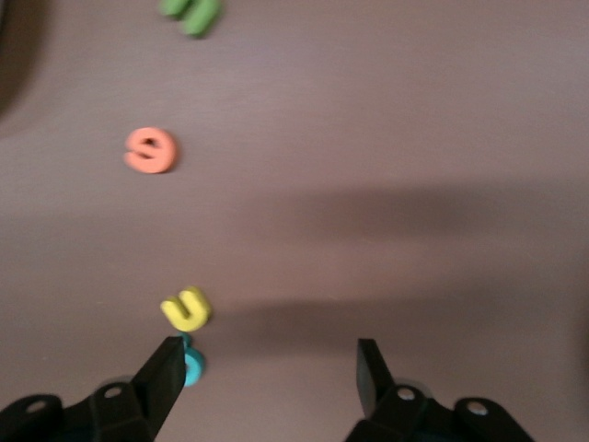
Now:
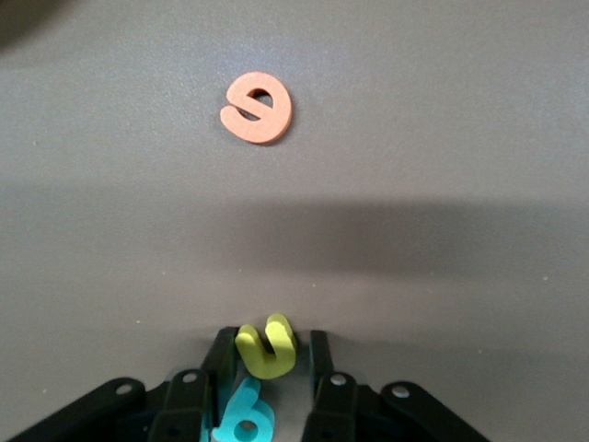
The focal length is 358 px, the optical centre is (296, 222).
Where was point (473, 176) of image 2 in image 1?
[304, 176]
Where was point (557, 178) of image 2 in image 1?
[361, 171]
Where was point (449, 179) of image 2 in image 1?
[288, 180]
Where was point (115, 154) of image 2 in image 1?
[65, 190]
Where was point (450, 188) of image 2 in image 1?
[290, 187]
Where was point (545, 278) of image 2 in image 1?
[367, 241]
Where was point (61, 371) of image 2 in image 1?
[52, 344]
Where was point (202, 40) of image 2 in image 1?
[109, 108]
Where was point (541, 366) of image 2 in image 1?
[377, 303]
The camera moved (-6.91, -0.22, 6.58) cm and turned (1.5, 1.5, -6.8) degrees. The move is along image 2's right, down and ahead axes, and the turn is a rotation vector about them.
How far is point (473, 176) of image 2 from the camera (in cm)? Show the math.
In image 1: (304, 176)
Lens distortion: small
Without the rotation = (304, 176) rotated by (-1.5, -1.5, 6.8) degrees = (299, 186)
Parallax in x = 299 − 473 = -174 px
Pixels from centre = 299 − 296 = 3 px
Depth = (focal length × move right − pixels from centre × move ahead) / parallax = (358 × (-6.91) − 3 × 6.58) / (-174) = (-2473.78 − 19.74) / (-174) = -2493.52 / (-174) = 14.3 cm
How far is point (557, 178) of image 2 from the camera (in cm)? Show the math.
In image 1: (361, 171)
Lens distortion: small
Without the rotation = (361, 171) rotated by (-1.5, -1.5, 6.8) degrees = (356, 188)
Parallax in x = 356 − 557 = -201 px
Pixels from centre = 356 − 296 = 60 px
Depth = (focal length × move right − pixels from centre × move ahead) / parallax = (358 × (-6.91) − 60 × 6.58) / (-201) = (-2473.78 − 394.8) / (-201) = -2868.58 / (-201) = 14.3 cm
